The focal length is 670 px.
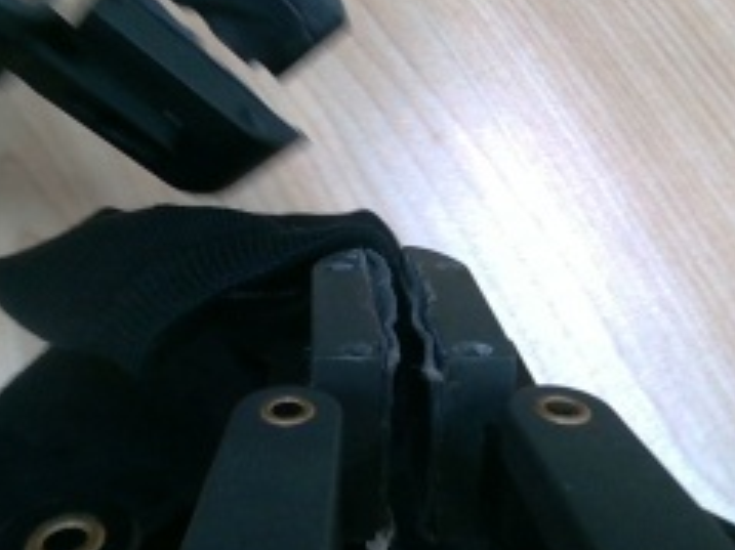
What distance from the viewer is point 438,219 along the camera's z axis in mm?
174

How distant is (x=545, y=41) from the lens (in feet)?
0.61

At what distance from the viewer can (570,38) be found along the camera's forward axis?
18.7 centimetres

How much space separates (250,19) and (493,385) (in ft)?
0.29

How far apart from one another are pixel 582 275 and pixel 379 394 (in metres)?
0.10

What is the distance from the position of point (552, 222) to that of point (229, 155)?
0.09m

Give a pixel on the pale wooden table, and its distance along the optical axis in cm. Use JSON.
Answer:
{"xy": [730, 161], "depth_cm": 17.0}

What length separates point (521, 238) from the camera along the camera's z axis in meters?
0.17

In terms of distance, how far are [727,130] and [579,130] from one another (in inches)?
1.41

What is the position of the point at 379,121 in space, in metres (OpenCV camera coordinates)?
(0.003, -0.043, 0.185)

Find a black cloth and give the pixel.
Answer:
[146, 290]

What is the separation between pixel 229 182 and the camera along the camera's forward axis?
11.2cm

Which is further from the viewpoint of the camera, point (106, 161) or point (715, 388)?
point (106, 161)

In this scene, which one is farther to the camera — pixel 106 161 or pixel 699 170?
pixel 106 161

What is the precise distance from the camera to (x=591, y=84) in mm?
182

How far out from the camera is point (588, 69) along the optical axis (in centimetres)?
18.3

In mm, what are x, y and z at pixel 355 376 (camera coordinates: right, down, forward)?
(-1, 11, 76)

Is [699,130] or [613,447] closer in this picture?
[613,447]

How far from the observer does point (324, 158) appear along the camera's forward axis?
0.601ft
